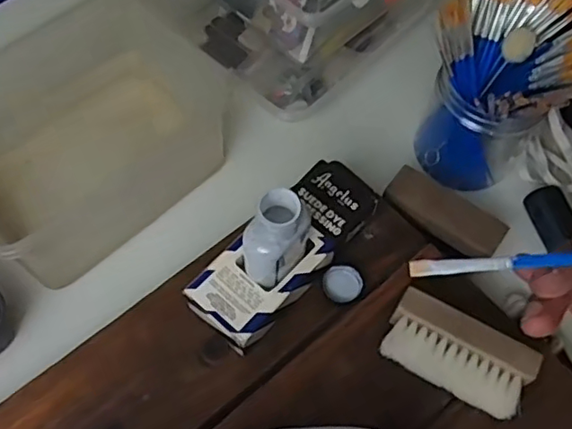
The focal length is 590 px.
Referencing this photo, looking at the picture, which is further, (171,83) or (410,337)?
(171,83)

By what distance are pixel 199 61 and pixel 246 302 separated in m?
0.256

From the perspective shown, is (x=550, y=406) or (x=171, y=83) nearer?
(x=550, y=406)

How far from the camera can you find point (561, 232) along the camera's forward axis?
476mm

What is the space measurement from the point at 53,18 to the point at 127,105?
91 mm

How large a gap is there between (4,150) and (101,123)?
0.272 ft

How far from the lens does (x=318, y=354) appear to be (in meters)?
0.406

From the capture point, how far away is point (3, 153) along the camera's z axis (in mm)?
483

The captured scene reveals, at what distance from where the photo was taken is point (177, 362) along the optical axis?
0.398 meters

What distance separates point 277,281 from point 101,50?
272 mm

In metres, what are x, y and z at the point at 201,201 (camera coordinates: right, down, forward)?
(-0.075, -0.011, 0.521)

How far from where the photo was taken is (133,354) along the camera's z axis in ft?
1.301

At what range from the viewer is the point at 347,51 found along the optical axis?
0.562 metres

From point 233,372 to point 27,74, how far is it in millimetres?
303

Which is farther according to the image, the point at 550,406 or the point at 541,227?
the point at 541,227

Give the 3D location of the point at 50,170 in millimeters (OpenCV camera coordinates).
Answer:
(-199, -37, 498)

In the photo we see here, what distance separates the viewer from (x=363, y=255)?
44.8cm

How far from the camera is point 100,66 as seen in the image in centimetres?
52.0

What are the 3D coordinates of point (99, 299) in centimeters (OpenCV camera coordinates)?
(-15.7, 7.1, 49.1)

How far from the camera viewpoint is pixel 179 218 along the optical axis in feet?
1.688

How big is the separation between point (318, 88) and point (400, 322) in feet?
0.845
